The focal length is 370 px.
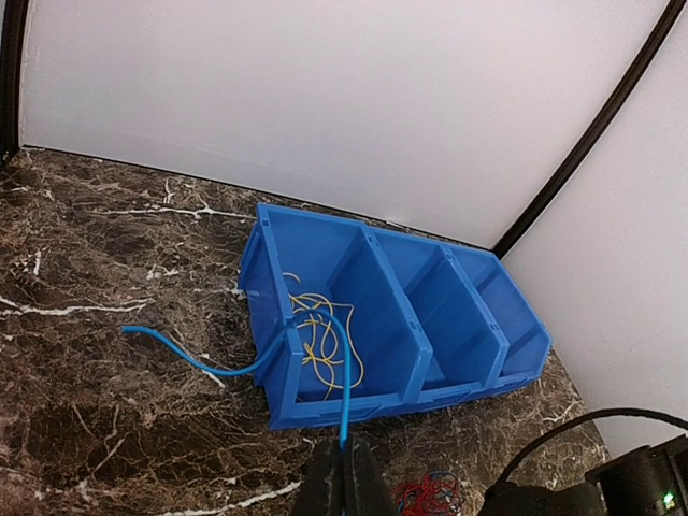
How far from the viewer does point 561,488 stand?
43.5 cm

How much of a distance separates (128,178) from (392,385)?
0.493m

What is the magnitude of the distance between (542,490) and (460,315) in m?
0.370

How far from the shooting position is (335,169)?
0.705m

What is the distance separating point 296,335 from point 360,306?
0.168 metres

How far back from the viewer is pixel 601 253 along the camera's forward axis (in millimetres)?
734

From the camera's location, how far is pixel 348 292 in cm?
49.2

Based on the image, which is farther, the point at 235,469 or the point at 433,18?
the point at 433,18

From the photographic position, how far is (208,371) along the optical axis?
0.362m

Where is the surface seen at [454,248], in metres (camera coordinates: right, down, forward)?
(0.195, -0.018, 0.583)

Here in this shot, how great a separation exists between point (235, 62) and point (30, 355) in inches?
19.36

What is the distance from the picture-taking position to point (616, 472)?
0.170m

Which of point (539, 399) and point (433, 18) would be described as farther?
point (539, 399)

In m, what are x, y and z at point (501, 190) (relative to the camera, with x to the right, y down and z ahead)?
(0.419, -0.173, 0.855)

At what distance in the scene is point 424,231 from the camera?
34.99 inches

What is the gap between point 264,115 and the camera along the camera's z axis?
1.935 ft

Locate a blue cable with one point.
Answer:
(346,366)

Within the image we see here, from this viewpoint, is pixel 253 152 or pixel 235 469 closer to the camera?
pixel 235 469
